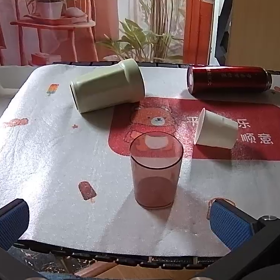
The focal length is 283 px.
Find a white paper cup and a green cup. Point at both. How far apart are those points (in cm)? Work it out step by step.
White paper cup: pixel (217, 129), depth ≈ 44.3 cm
Green cup: pixel (108, 91), depth ≈ 53.5 cm
Difference in the image plane ≈ 19.6 cm
Depth difference = 53.5 − 44.3 = 9.2 cm
Distance = √(difference in the image plane² + depth difference²) = √(19.6² + 9.2²) = 21.7 cm
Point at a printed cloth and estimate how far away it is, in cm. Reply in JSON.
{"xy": [55, 165], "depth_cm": 46.3}
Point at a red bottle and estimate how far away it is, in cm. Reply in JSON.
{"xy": [229, 80], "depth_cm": 56.9}
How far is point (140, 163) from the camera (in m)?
0.340
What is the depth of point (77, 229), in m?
0.369
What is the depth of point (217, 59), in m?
1.124
